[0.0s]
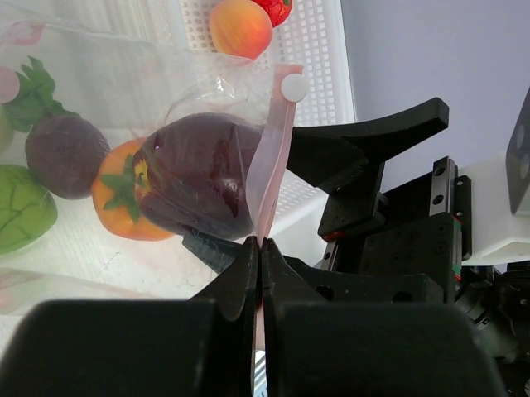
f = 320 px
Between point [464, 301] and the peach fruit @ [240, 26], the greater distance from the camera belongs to the peach fruit @ [240, 26].
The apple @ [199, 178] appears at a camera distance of 6 inches.
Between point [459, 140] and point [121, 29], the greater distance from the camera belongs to point [459, 140].
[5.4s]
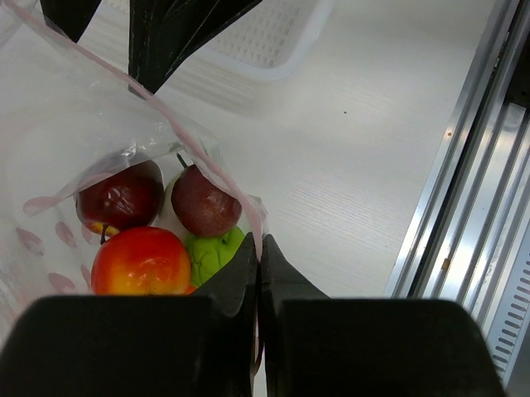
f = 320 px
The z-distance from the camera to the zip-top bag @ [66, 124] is 17 inches.
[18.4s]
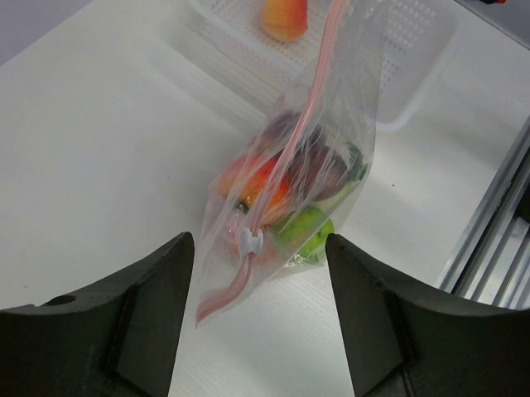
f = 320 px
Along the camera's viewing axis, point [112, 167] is 18 inches out.
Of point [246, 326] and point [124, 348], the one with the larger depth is point [246, 326].
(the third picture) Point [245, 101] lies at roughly 20 inches from the camera.
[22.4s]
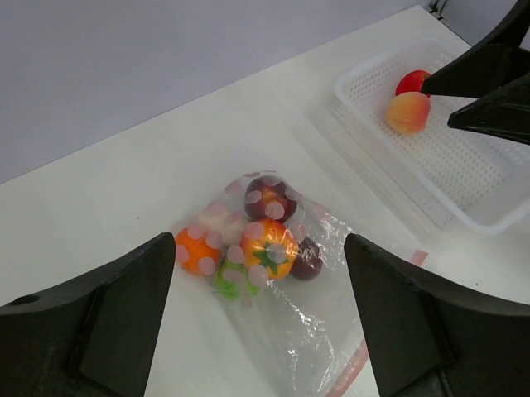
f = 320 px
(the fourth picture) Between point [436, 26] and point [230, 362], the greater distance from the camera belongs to point [436, 26].
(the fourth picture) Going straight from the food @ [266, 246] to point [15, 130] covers 17 inches.
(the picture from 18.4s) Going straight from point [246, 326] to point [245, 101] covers 13 inches.
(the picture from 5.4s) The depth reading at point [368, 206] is 16 inches.
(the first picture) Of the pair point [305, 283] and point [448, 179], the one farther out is point [448, 179].
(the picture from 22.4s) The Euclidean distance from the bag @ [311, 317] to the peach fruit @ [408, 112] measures 15 inches.
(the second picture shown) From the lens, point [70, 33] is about 7 inches away.
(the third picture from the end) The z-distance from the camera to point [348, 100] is 16 inches.
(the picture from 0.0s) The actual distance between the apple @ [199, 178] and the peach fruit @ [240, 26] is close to 12 inches.
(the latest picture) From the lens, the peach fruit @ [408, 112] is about 22 inches away.
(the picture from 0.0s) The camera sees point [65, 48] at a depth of 11 inches.
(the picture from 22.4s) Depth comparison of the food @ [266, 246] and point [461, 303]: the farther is the food @ [266, 246].
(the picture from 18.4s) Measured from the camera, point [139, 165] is 18 inches away.
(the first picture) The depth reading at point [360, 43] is 28 inches.
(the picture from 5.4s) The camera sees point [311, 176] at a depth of 16 inches.
